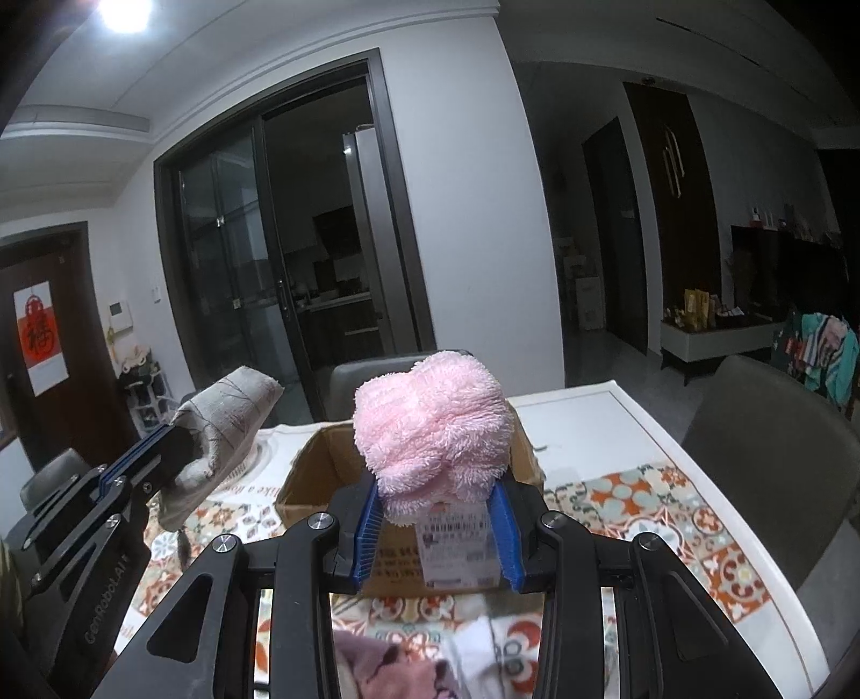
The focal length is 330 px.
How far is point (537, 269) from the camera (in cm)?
135.4
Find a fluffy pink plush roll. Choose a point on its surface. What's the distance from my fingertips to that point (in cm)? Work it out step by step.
Where the fingertips would meet: at (437, 461), depth ≈ 12.9 cm
Fluffy pink plush roll: at (434, 428), depth ≈ 10.1 cm
Ahead = object depth − fingertip depth = 10.1 − 12.9 = -2.8 cm
Right of the fingertips ≈ -0.1 cm
Down from the fingertips ≈ -1.9 cm
Straight-line distance = √(ahead² + right² + down²) = √((-2.8)² + (-0.1)² + (-1.9)²) = 3.4 cm
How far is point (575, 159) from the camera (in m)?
2.81
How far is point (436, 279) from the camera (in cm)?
140.5
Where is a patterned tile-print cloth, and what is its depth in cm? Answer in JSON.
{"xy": [646, 498], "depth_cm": 34.3}
